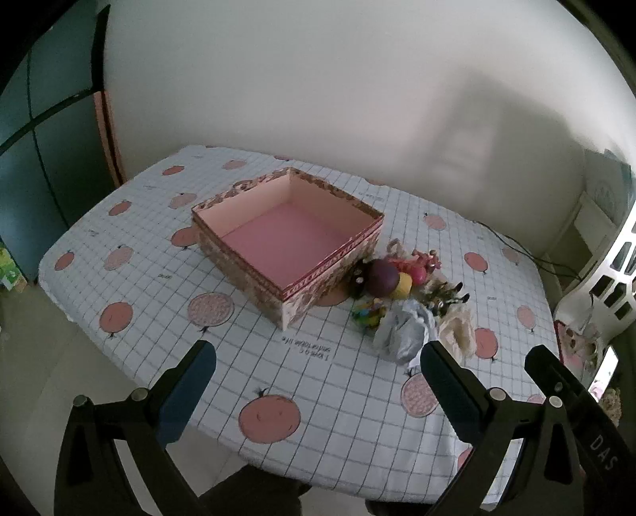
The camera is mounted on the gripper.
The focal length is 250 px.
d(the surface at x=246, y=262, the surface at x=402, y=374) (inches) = 9.9
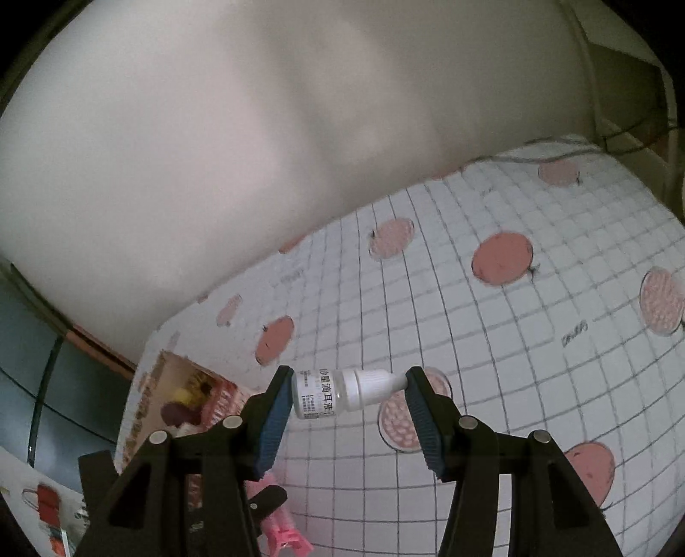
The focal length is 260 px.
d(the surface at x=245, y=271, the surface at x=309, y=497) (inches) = 17.2
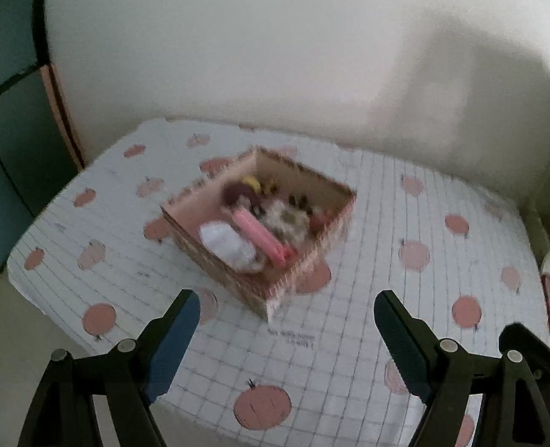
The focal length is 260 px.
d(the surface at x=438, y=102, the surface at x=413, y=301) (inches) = 20.0
